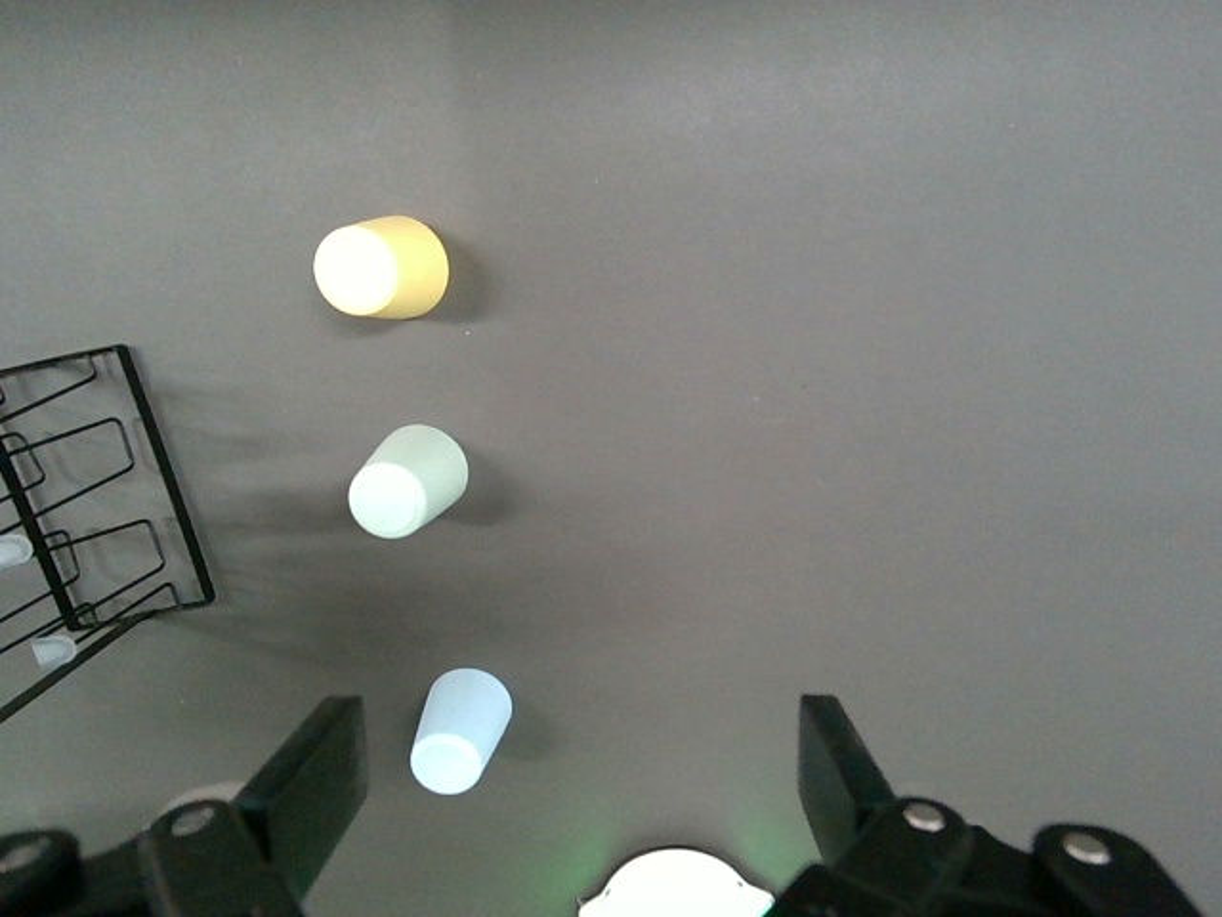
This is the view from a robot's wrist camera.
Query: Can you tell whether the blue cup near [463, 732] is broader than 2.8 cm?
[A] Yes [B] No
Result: [A] Yes
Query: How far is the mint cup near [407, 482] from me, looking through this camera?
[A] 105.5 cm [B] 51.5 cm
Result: [B] 51.5 cm
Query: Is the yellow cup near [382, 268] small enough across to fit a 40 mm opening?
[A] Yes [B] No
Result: [B] No
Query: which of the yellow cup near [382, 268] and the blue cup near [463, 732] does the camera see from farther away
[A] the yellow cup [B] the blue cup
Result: [B] the blue cup
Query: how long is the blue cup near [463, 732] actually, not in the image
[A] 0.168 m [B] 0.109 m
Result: [B] 0.109 m
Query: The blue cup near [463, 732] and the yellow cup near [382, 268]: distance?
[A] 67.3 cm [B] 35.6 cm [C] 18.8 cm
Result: [B] 35.6 cm
